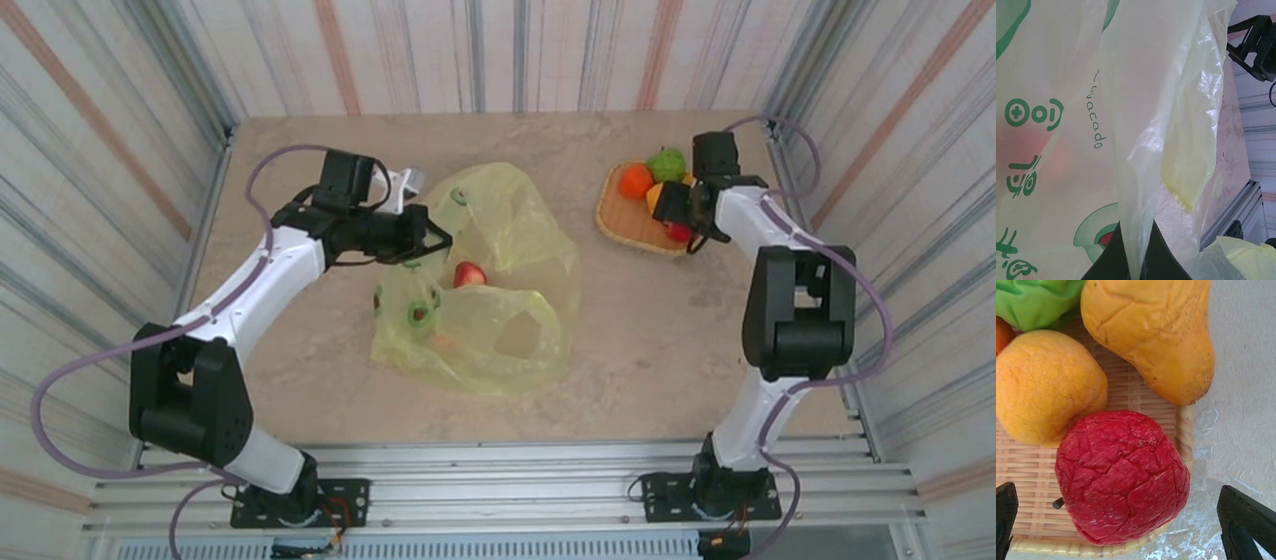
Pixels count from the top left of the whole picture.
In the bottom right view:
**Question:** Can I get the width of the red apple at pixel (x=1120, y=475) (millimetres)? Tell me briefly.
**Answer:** The true width of the red apple at pixel (x=1120, y=475) is 54 millimeters.

